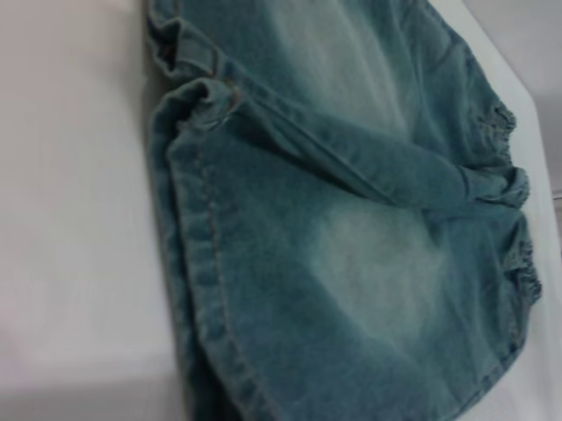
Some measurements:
3D dist the surface at (32, 53) to the stitched hem at (189, 264) (cm): 8.8
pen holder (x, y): Not found
